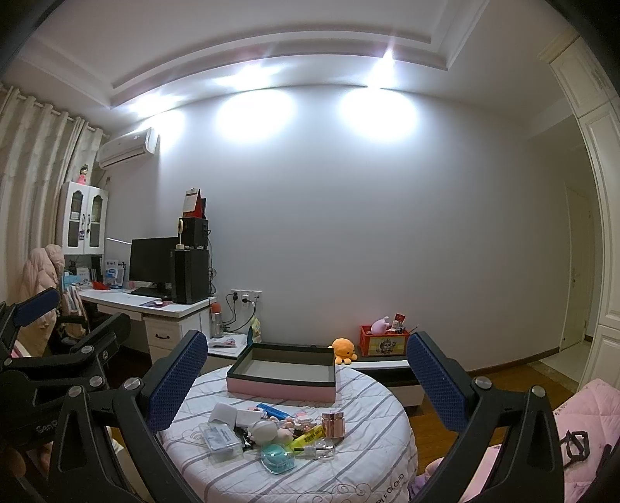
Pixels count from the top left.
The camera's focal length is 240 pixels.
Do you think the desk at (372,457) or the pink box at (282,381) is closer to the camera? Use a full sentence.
Of the two, the desk at (372,457) and the pink box at (282,381), the one nearest the camera is the desk.
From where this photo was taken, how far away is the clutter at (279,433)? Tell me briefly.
The clutter at (279,433) is at a depth of 35.8 cm.
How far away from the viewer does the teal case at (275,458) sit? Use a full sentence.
The camera sees the teal case at (275,458) at a depth of 30.2 cm.
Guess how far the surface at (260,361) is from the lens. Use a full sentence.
Looking through the camera, the surface at (260,361) is about 72.8 cm away.
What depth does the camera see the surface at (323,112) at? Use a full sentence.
The estimated depth of the surface at (323,112) from the camera is 163.4 cm.
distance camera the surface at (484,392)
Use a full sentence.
Looking through the camera, the surface at (484,392) is about 6.0 cm away.
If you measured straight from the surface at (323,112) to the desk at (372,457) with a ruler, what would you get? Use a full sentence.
Going straight from the surface at (323,112) to the desk at (372,457) covers 205.8 cm.
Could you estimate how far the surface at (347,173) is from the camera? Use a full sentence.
Looking through the camera, the surface at (347,173) is about 163.5 cm away.
